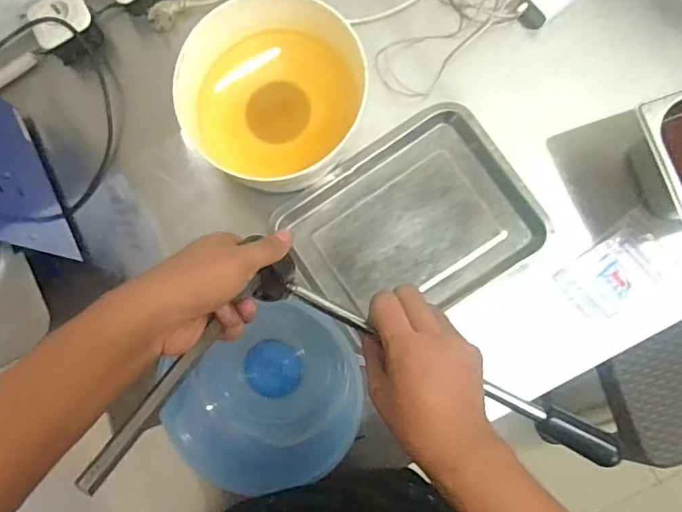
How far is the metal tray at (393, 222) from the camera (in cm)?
72.1
